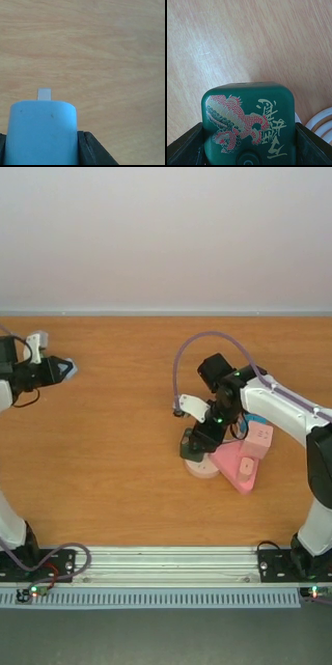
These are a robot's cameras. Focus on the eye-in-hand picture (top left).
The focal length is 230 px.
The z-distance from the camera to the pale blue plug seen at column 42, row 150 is 8.0 centimeters.
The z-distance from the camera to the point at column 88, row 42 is 31.1 centimeters.
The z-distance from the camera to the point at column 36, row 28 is 25.6 centimeters.
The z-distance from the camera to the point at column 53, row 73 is 25.5 centimeters.
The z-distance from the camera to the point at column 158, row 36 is 44.3 centimeters.
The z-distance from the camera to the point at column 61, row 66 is 26.6 centimeters.
